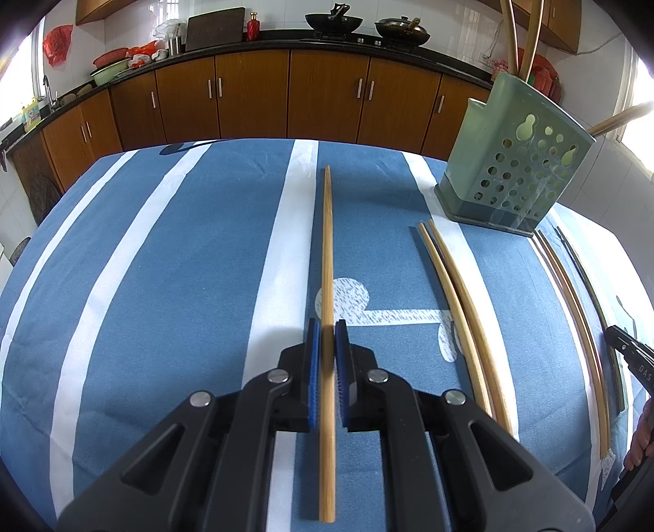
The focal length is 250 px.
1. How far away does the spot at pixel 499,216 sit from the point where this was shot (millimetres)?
203 millimetres.
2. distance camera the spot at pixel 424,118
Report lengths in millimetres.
1116 millimetres.
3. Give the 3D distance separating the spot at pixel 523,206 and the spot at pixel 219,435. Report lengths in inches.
11.3 inches.
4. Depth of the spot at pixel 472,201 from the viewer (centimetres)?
19.5 centimetres.
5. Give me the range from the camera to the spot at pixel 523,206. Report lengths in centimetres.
18.8 centimetres.
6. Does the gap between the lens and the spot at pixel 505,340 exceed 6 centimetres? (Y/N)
Y.
